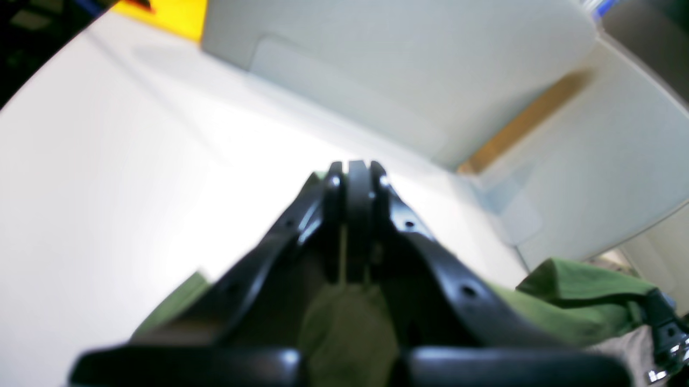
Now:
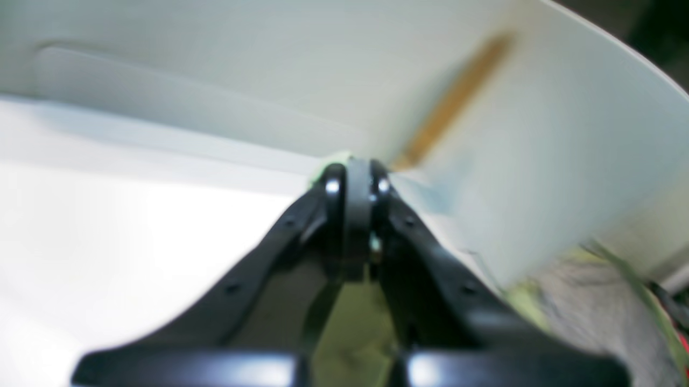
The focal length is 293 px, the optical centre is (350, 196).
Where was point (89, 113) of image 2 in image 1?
[273, 87]
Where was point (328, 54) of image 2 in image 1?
[434, 70]
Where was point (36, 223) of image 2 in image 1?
[253, 141]
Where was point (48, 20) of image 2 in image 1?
[277, 26]
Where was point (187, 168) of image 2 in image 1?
[324, 132]
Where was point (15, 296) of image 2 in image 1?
[247, 174]
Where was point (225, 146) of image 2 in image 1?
[345, 124]
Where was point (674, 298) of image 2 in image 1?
out of view
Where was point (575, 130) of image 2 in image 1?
[620, 152]
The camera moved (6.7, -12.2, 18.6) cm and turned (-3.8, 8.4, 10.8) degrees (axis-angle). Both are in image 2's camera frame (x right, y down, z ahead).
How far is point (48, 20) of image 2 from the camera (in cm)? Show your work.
In image 1: (277, 26)
Lens distortion: too large to triangulate
Depth: about 33.3 cm
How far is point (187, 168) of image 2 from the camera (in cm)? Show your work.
In image 1: (324, 132)
Lens distortion: small
Corrected for the turn = (324, 132) rotated by (3.8, -8.4, -10.8) degrees = (265, 120)
Shift in x = 265 - 187 = 78 px
Pixels from centre = 265 - 350 = -85 px
Depth = (focal length * move right - pixels from centre * move ahead) / shift = (293 * 6.7 - (-85) * 18.6) / 78 = (1963.1 - (-1581)) / 78 = 3544.1 / 78 = 45.4 cm
